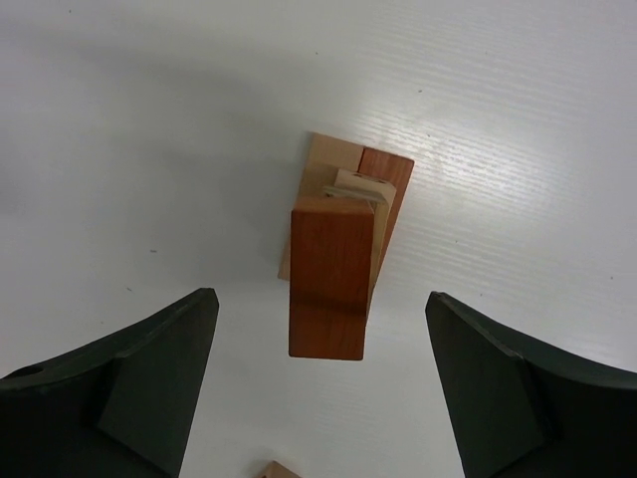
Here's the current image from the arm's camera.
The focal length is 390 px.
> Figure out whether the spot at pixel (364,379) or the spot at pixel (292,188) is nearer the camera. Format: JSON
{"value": "spot at pixel (292,188)"}
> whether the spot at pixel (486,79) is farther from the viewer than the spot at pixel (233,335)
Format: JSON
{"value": false}
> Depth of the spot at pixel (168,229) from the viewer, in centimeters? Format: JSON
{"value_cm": 24.8}
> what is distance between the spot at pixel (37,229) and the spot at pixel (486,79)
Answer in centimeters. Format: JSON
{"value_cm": 29.1}
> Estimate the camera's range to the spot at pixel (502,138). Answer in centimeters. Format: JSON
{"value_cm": 22.9}
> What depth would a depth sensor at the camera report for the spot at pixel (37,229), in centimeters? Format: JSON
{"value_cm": 25.0}
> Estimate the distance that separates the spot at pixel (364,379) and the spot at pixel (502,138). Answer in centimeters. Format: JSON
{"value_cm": 18.1}
